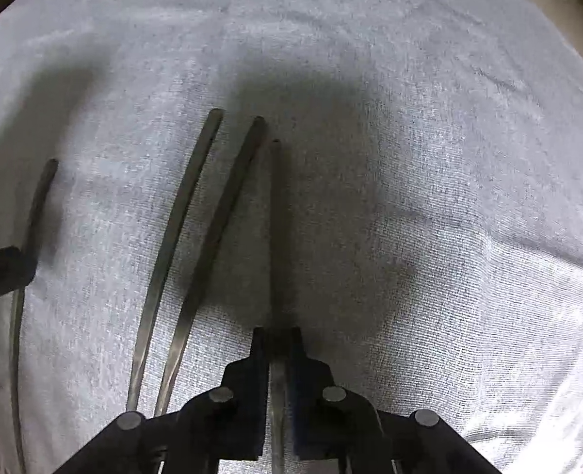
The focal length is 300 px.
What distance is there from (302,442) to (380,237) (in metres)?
0.085

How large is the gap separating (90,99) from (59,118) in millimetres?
23

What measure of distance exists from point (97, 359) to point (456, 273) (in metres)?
0.171

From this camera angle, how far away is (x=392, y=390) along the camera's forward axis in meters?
0.112

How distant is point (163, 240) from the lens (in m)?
0.116

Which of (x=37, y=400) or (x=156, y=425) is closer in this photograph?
(x=156, y=425)

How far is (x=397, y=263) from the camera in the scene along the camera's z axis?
11.9cm

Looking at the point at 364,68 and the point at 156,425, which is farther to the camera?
the point at 364,68

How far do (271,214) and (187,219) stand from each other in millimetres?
35

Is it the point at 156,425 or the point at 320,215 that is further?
the point at 320,215

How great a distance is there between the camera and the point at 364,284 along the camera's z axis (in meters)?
0.118

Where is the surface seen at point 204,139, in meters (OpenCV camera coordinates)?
(-0.037, -0.043, 0.122)

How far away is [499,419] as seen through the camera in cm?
11.0

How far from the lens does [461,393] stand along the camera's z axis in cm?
11.2

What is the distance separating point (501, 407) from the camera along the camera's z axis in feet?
0.365

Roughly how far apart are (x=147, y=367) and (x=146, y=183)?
3.18 inches

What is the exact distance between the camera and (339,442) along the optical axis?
60mm

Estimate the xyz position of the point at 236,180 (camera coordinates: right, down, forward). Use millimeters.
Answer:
(-22, -24, 120)

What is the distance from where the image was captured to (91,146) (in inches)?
4.71

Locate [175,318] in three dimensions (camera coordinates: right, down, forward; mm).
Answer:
(-48, 33, 113)

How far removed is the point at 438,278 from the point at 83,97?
20.4 cm
